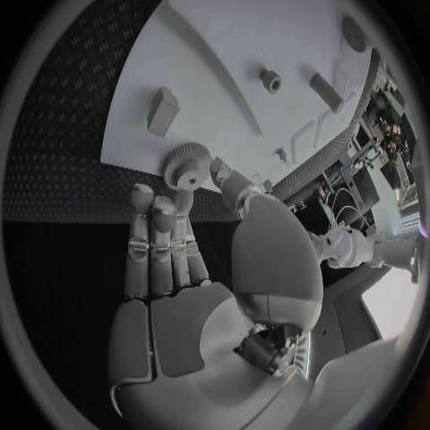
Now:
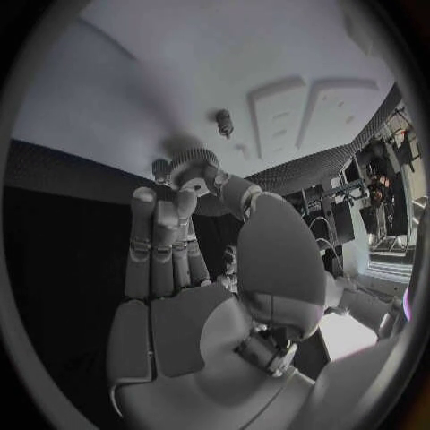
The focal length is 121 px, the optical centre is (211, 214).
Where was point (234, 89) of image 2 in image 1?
[286, 137]
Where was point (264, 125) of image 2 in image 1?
[298, 147]
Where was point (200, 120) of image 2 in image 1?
[270, 154]
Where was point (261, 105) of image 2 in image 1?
[297, 140]
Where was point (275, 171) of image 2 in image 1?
[302, 167]
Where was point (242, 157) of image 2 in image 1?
[284, 166]
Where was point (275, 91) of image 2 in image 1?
[303, 132]
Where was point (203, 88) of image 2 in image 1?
[275, 141]
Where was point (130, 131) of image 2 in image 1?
[237, 166]
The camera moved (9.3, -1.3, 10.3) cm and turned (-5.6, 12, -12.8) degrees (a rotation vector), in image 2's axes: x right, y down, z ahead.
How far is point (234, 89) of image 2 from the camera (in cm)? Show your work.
Same point in image 1: (286, 137)
Lens distortion: too large to triangulate
Estimated depth ≈ 7.5 cm
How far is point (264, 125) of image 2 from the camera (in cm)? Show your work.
Same point in image 1: (298, 147)
Lens distortion: too large to triangulate
Estimated depth ≈ 10.8 cm
